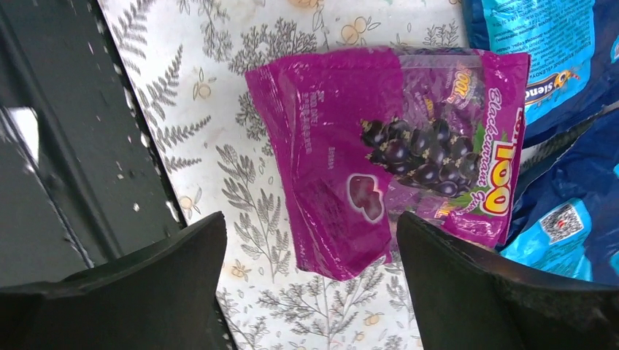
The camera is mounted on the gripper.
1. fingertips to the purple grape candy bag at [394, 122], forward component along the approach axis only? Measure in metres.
~0.047 m
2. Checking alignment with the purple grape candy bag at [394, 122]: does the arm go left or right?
right
